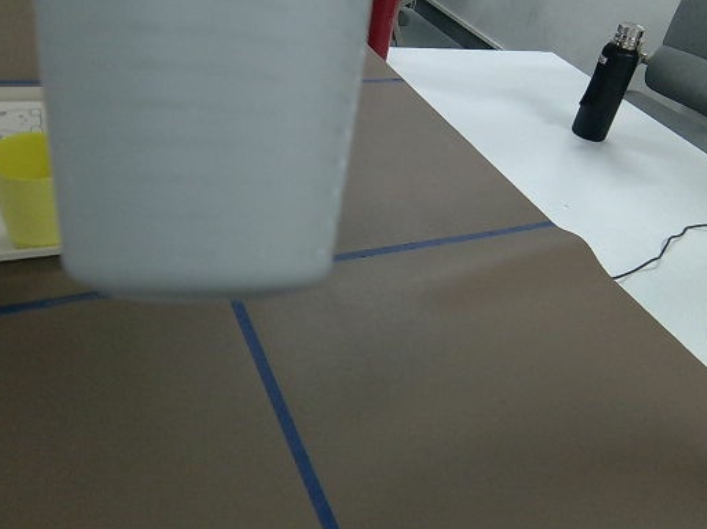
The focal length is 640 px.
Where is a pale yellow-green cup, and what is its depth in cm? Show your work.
Position in the image: (15, 159)
Edges: (13, 136), (29, 246)
Span in pixels = √((29 − 13)² + (246 − 136)²) = 111 px
Actual span ≈ 9.4 cm
Distance = focal length × actual span / span in pixels = 640 × 9.4 / 111 = 54.2 cm
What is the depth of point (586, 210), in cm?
104.5
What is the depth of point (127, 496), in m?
0.40
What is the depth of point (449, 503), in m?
0.44
